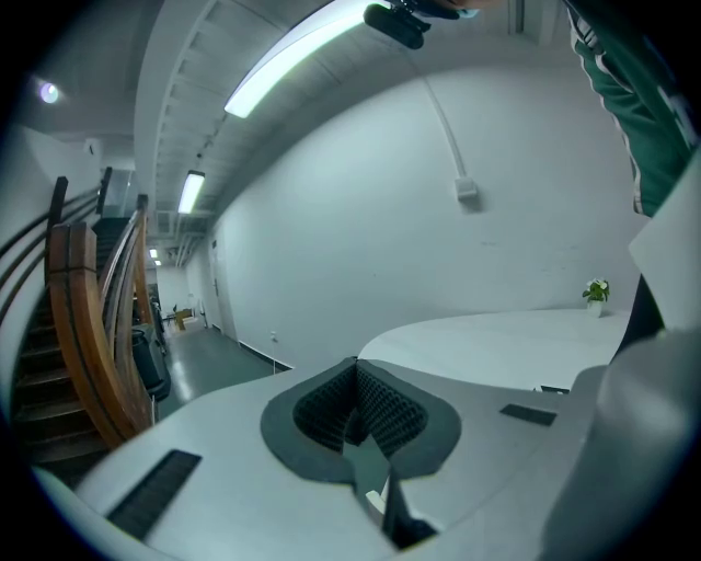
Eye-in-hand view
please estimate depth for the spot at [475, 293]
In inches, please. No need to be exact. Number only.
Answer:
26
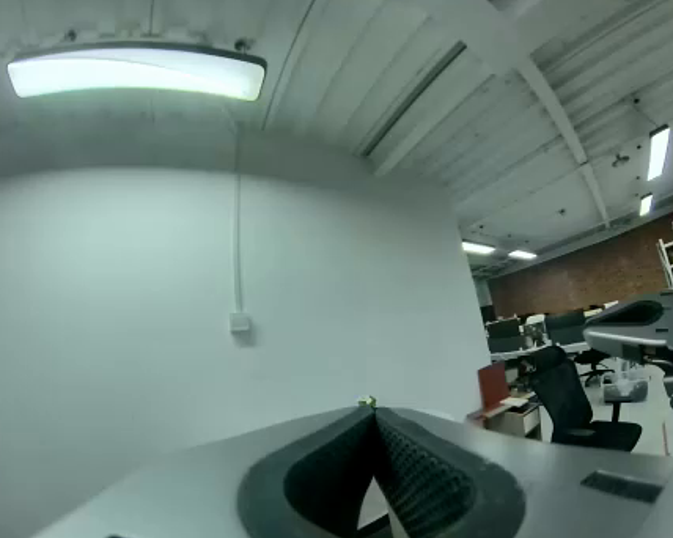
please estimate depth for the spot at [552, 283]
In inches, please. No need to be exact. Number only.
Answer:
179
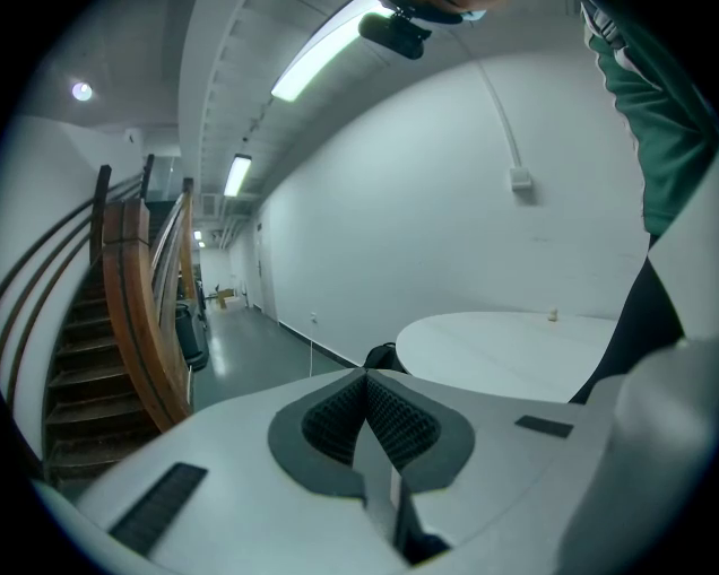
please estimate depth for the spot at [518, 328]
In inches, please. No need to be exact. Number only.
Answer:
17
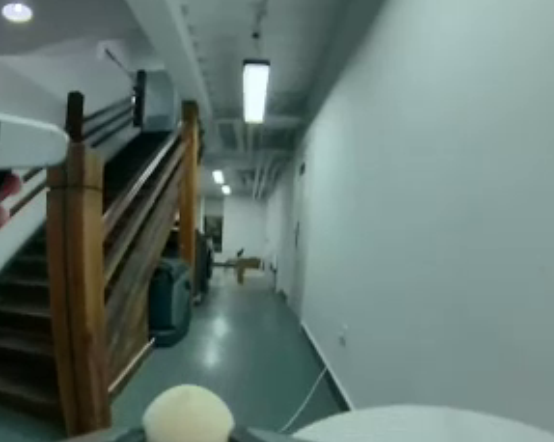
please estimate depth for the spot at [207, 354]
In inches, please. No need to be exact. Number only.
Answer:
84
